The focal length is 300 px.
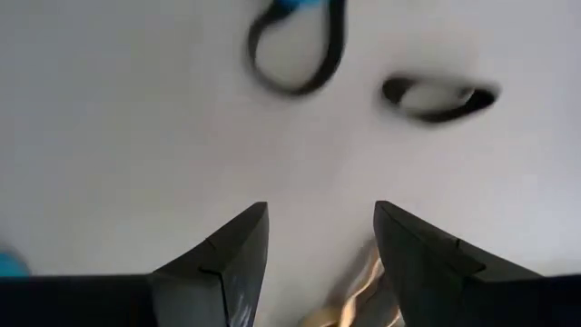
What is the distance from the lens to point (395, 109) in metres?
0.17

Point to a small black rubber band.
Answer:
[439,94]

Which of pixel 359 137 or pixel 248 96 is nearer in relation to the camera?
pixel 248 96

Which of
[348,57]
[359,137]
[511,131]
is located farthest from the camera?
[511,131]

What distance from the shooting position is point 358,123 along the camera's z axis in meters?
0.16

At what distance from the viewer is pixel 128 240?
167 mm

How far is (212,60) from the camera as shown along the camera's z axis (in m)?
0.14

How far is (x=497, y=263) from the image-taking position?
63 millimetres

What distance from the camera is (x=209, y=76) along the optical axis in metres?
0.14

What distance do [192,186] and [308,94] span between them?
0.08m

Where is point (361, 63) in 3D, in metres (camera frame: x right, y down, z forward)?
(0.033, -0.052, 0.149)

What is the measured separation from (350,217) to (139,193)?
0.413 feet

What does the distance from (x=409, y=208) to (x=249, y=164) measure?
0.11 metres

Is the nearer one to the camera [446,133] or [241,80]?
[241,80]

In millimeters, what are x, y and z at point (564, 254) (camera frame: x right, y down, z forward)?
(240, 80, 261)

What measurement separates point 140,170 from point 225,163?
4.3cm

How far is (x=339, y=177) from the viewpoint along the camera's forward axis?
0.581ft

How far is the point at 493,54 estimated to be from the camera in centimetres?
16.2
